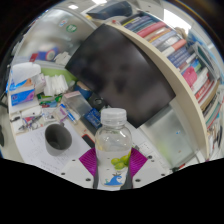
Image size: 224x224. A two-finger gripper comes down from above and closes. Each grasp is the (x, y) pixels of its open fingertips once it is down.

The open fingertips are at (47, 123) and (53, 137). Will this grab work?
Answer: Yes

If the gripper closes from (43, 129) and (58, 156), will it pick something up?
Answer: Yes

